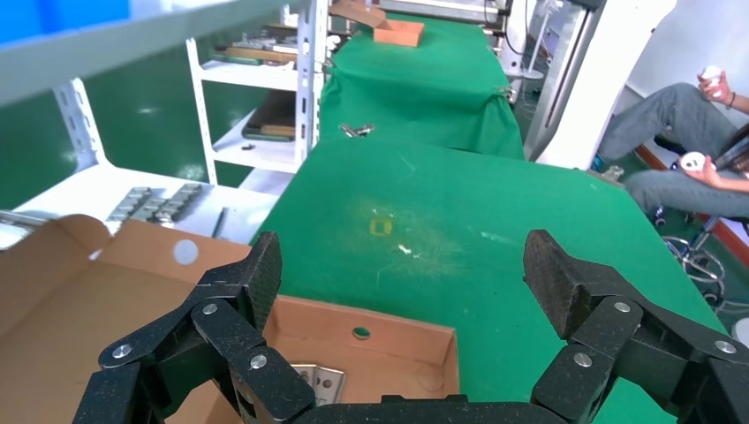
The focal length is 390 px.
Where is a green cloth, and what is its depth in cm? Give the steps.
Pixel: (422, 92)
Opposite edges: (331, 76), (502, 90)
Apparent size = √((502 - 331)² + (90 - 76)²) = 172 px
Real size ≈ 60.1 cm
Depth = focal length × real size / apparent size = 390 × 60.1 / 172 = 136.3 cm
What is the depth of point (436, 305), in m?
0.479
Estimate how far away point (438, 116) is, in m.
1.394
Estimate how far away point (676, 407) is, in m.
0.095
